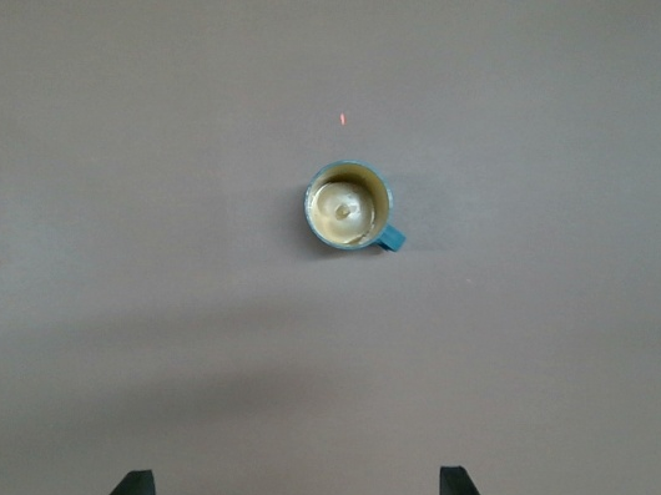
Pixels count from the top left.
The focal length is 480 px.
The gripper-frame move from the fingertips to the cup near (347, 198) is 3.4 centimeters right, 13.0 centimeters up and 39.6 centimeters forward.
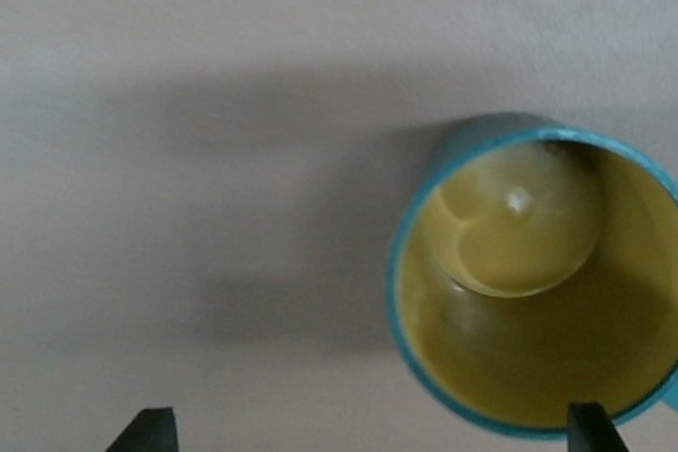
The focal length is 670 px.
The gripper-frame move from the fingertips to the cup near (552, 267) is 6.4 centimeters right, 1.3 centimeters up and 9.6 centimeters forward.
